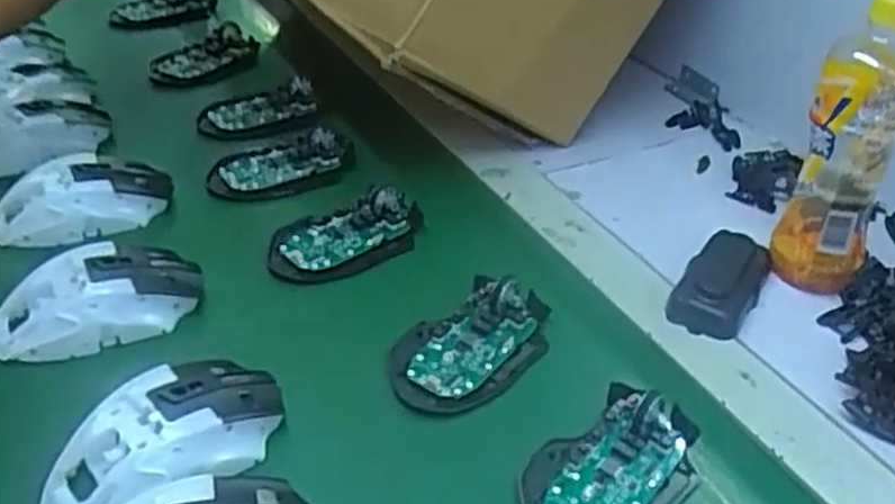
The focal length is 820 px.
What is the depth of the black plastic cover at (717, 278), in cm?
59.0
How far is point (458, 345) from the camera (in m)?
0.504
